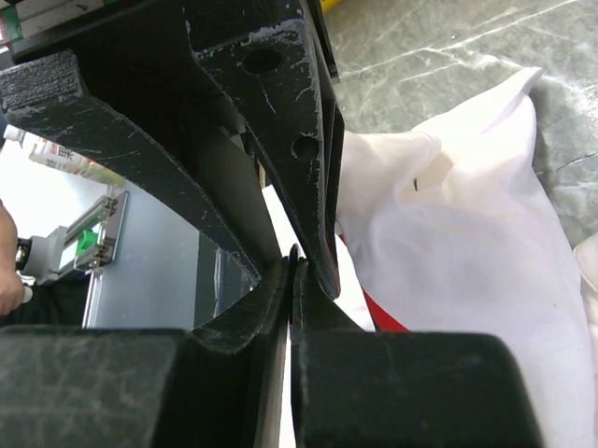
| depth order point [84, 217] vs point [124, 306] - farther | point [84, 217] |
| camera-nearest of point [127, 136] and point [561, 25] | point [127, 136] |
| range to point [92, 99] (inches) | 2.9 |
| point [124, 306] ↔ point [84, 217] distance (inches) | 14.6 |
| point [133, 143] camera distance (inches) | 3.6 |
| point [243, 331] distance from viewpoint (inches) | 3.0 |
